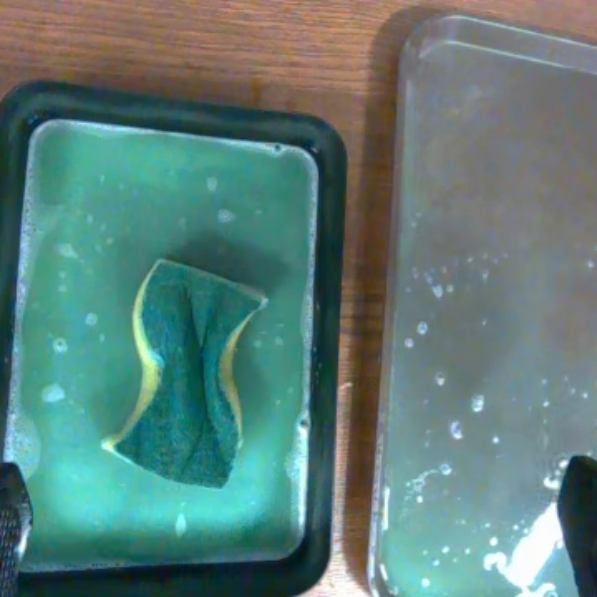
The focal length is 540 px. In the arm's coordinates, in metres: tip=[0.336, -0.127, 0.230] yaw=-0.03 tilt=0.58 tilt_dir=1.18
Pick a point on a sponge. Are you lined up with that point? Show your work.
Sponge: at (188, 373)
Where the gripper would land: (210, 388)
Offset right in the image ≈ -0.012 m
Offset up in the image ≈ 0.009 m
Image right, in the arm's axes = (cos(yaw), sin(yaw)) = (cos(-0.03), sin(-0.03)) = (1.000, -0.030)
Image up, in the arm's axes = (-sin(yaw), cos(yaw)) = (0.030, 1.000)
Move = offset right × image right + offset up × image up = -0.012 × (1.000, -0.030) + 0.009 × (0.030, 1.000) = (-0.012, 0.009) m
New position = tip + move = (0.336, -0.127) + (-0.012, 0.009) = (0.324, -0.118) m
Length of the move = √((-0.012)² + 0.009²) = 0.015 m
Lined up (within 0.02 m)? 0.015 < 0.02, so yes
